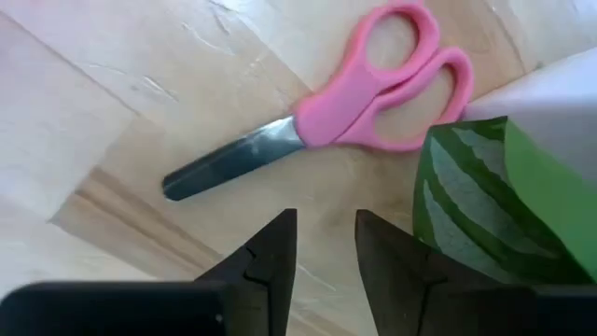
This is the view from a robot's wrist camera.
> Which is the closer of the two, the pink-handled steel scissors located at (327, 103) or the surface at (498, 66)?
pink-handled steel scissors located at (327, 103)
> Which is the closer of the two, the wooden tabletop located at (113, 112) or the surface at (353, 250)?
wooden tabletop located at (113, 112)
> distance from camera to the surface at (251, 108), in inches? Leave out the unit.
4.1
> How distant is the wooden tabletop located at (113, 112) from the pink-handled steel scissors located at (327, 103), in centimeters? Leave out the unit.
6.9
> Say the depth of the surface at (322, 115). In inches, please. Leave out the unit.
4.2
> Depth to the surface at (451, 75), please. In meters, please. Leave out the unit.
0.127
